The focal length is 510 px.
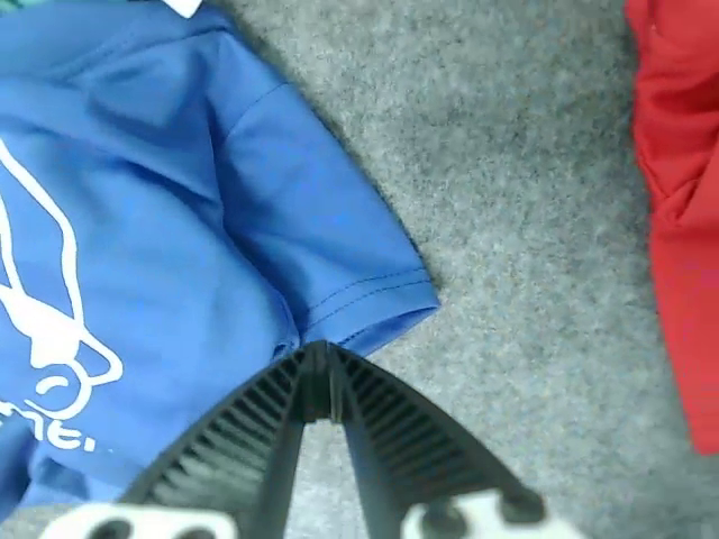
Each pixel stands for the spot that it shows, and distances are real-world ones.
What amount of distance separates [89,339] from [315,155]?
0.10 m

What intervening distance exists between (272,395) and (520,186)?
0.13 m

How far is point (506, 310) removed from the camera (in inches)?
7.99

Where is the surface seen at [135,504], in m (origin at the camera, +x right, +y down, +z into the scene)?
(-0.034, 0.035, 0.077)

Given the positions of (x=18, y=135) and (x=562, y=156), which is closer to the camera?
(x=18, y=135)

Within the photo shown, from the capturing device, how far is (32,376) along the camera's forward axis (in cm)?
18.3

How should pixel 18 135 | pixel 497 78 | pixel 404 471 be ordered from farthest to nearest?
pixel 497 78
pixel 18 135
pixel 404 471

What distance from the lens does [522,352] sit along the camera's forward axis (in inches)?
8.09

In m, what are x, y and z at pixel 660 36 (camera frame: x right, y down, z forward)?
(0.091, -0.071, 0.152)

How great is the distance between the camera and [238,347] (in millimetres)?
170

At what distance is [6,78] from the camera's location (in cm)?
15.3

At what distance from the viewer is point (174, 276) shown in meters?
0.17

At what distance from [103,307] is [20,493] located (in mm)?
121

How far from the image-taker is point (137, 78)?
16.4 cm

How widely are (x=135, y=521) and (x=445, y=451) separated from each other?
51mm

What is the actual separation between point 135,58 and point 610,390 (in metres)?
0.21

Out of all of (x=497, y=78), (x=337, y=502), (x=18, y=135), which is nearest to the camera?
(x=18, y=135)

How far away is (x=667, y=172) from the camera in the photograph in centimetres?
17.1

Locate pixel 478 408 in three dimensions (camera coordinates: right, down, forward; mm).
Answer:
(50, 57, 211)

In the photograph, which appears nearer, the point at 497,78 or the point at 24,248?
the point at 24,248

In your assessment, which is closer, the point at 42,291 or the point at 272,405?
the point at 272,405

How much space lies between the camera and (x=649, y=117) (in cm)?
16.5

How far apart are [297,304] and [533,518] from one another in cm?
13.3
